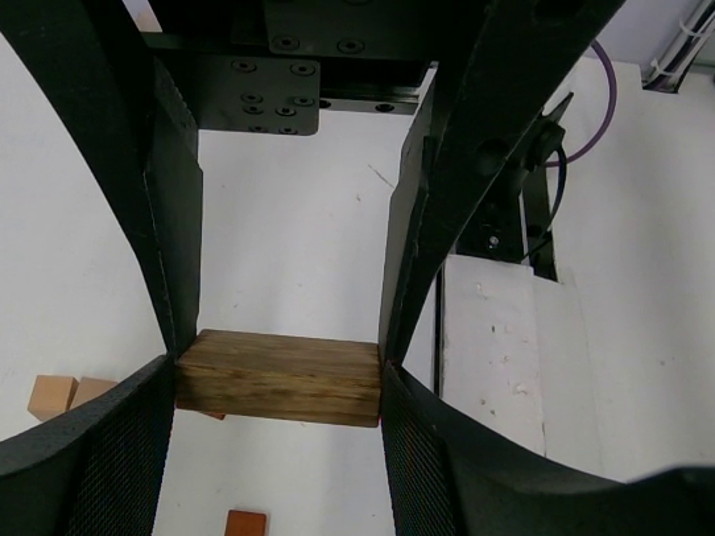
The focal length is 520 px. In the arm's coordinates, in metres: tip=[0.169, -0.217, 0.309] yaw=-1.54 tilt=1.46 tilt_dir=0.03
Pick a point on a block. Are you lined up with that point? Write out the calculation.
Block: at (234, 372)
Spot straight below the gripper: (277, 368)
Offset right in the image ≈ -0.012 m
Offset up in the image ≈ -0.003 m
Image right, in the arm's axes = (cos(yaw), sin(yaw)) = (cos(-1.54), sin(-1.54)) = (0.031, -1.000)
Image up, in the arm's axes = (-sin(yaw), cos(yaw)) = (1.000, 0.031)
Move = offset right × image right + offset up × image up = -0.012 × (0.031, -1.000) + (-0.003) × (1.000, 0.031) = (-0.003, 0.012) m
New position = tip + move = (0.169, -0.217) + (-0.003, 0.012) = (0.166, -0.205) m
Length of the move = √((-0.003)² + 0.012²) = 0.012 m
Lined up (within 0.02 m)? 0.012 < 0.02, so yes
